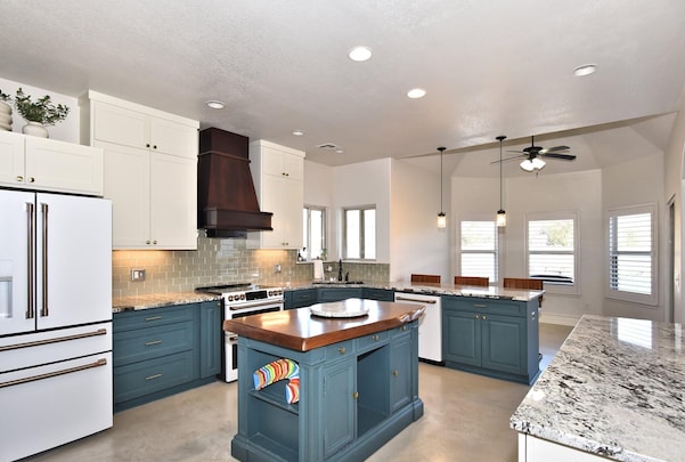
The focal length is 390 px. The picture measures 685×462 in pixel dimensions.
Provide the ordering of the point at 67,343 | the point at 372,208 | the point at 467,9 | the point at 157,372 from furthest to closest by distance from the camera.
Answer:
1. the point at 372,208
2. the point at 157,372
3. the point at 67,343
4. the point at 467,9

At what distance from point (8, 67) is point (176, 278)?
2.30 meters

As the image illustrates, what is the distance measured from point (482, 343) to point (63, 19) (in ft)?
14.5

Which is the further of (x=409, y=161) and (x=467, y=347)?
(x=409, y=161)

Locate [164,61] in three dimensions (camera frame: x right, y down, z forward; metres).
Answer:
(-1.24, -1.18, 2.72)

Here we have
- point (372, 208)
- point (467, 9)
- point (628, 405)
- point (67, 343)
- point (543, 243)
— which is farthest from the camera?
point (543, 243)

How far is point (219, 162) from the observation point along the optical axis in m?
4.32

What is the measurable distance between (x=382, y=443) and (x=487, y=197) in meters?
5.77

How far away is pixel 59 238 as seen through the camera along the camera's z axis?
2.71 meters

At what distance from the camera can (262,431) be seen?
101 inches

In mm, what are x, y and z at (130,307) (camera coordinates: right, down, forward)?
(-1802, 651, 3279)

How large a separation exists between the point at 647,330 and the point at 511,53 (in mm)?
1946

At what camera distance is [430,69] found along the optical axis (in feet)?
9.30

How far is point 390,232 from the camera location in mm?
5538

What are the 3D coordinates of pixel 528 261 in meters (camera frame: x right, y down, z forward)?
(3.46, 0.58, 7.14)

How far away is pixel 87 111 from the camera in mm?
3316

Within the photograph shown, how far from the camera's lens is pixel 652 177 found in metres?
5.50

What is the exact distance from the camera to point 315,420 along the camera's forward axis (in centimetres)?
221

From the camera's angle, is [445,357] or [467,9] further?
[445,357]

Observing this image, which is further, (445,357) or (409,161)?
(409,161)

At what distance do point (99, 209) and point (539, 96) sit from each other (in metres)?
3.70

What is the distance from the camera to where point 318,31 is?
7.71 ft

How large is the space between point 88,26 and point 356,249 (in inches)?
173
